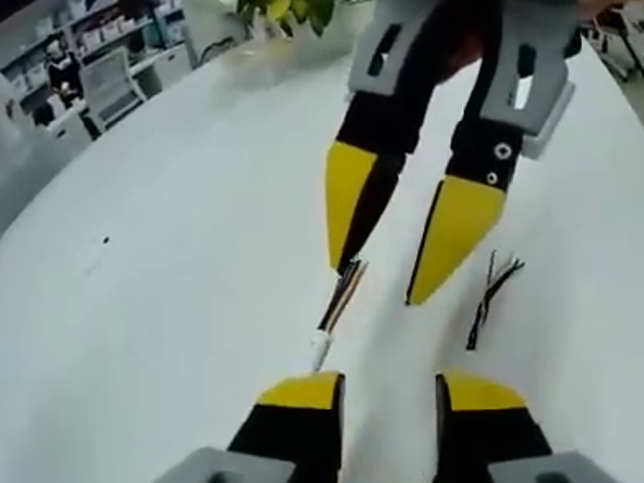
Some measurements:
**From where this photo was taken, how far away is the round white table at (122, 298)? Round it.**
0.29 m.

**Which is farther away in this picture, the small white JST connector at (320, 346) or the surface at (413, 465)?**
The small white JST connector at (320, 346).

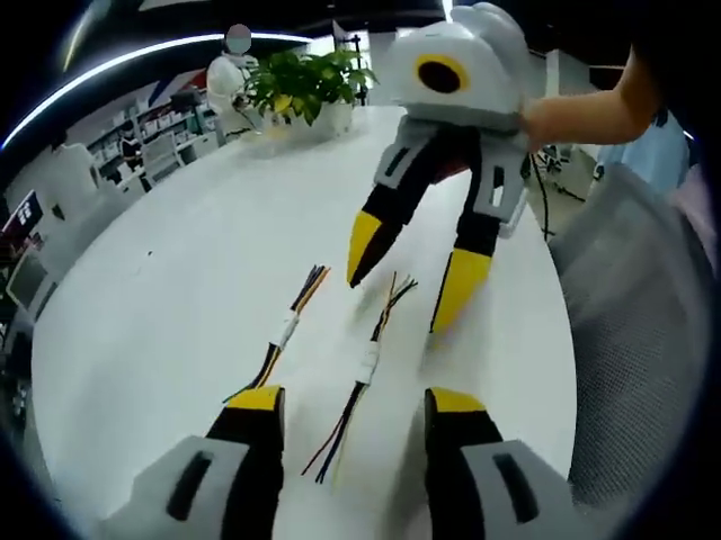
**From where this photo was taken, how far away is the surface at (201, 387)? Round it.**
0.15 m.

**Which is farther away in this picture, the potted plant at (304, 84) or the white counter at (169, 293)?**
The potted plant.

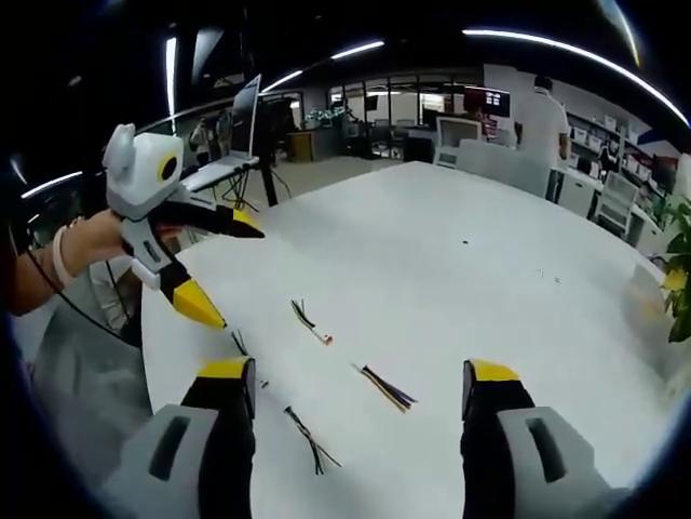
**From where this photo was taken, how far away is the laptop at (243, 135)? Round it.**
0.53 m.

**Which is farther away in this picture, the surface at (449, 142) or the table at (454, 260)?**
The surface at (449, 142).

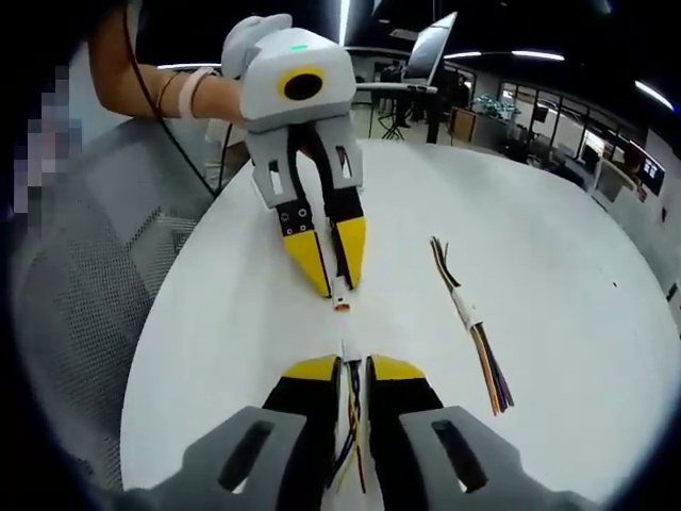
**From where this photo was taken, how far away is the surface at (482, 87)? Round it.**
3.07 m.

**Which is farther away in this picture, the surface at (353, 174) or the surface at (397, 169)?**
The surface at (397, 169).

